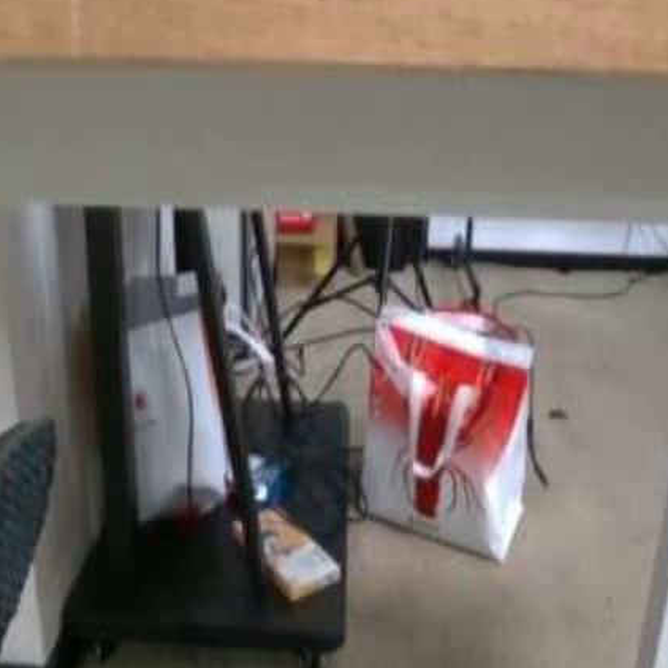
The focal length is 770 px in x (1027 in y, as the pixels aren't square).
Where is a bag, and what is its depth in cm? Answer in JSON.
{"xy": [450, 393], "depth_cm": 132.8}
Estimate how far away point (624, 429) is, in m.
1.815
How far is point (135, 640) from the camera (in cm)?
111.9
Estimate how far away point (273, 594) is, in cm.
116.0
